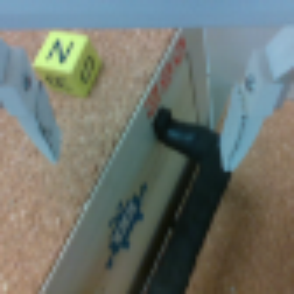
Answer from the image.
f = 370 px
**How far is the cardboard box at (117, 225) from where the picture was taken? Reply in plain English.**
Estimated at 336mm.

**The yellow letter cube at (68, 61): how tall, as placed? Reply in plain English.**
It's 34mm tall.

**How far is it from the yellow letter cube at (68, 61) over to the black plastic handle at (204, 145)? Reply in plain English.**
Close to 138mm.

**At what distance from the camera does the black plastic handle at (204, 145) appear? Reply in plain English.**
Roughly 329mm from the viewpoint.

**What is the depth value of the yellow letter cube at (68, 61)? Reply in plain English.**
Maybe 270mm.

